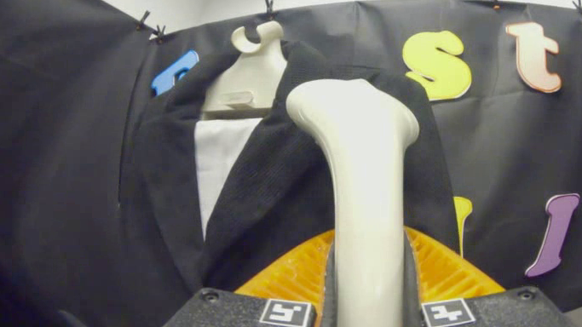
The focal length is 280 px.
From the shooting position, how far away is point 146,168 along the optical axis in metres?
0.276

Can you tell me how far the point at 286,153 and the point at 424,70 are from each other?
0.640 metres

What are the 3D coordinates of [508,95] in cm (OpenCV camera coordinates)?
(57.6, -19.5, 54.7)

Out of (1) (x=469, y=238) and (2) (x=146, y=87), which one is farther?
(2) (x=146, y=87)

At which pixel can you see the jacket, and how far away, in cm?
[298,184], 23.2 cm

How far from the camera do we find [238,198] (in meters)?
0.234

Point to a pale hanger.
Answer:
(251, 73)

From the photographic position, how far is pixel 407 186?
0.210 meters

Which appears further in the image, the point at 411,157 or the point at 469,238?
the point at 469,238

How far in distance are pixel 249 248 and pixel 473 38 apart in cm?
86.2

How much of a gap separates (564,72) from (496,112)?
0.312 metres

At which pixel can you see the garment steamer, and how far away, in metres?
[366,235], 0.107 metres

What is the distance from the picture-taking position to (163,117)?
295mm

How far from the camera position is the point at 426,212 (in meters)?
0.197

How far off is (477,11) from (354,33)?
444 mm

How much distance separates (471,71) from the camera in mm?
607

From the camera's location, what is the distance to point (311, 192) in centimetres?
23.1

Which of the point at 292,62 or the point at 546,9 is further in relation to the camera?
the point at 546,9

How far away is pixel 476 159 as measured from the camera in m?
0.570

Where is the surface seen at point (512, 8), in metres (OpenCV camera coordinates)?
(0.718, -0.598, 0.549)
